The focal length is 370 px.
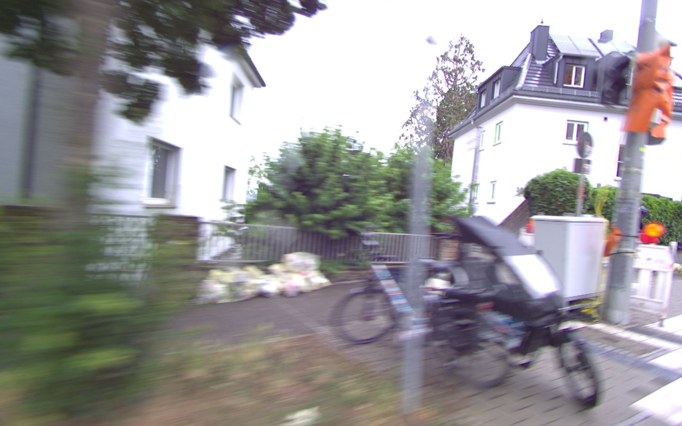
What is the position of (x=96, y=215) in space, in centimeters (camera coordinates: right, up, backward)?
(-114, -1, -174)

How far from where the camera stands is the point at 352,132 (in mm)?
7681

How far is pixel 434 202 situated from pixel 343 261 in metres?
3.45

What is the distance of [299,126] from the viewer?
7.63 metres

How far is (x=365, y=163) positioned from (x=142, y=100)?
12.1 ft

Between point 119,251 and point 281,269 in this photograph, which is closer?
point 119,251

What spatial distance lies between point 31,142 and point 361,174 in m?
5.61

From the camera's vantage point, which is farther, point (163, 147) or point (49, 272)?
point (163, 147)

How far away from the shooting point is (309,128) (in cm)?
757

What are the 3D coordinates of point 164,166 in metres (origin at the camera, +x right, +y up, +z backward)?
(-4.24, 1.09, -9.00)

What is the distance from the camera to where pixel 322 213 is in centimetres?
700

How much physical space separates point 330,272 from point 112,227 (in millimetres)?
5098

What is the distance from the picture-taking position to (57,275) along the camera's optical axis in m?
4.89

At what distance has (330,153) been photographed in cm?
750

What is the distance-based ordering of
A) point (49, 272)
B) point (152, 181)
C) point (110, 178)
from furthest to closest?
point (152, 181), point (49, 272), point (110, 178)

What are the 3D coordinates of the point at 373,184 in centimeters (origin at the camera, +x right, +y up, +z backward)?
(72, 60, -829)

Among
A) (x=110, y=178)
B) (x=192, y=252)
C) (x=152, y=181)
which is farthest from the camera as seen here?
(x=152, y=181)

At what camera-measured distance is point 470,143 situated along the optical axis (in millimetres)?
9131

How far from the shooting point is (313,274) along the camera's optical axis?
651 centimetres

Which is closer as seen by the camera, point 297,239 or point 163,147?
point 297,239

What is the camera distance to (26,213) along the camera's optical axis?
4522mm

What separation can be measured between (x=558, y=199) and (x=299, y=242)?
7.47m

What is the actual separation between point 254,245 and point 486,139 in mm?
18079
